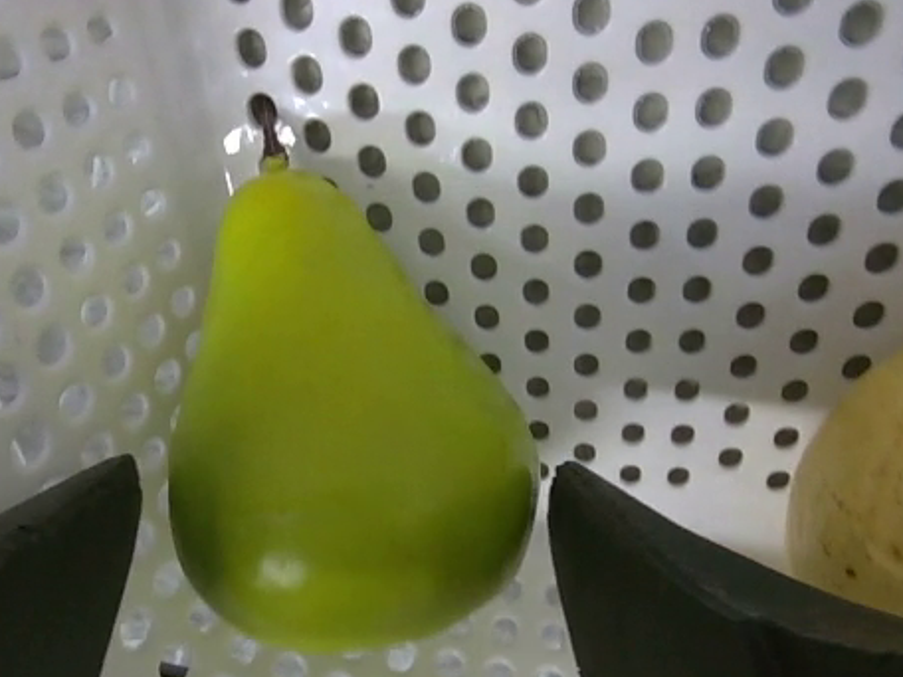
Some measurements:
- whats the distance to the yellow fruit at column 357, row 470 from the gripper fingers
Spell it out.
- thirty-three millimetres
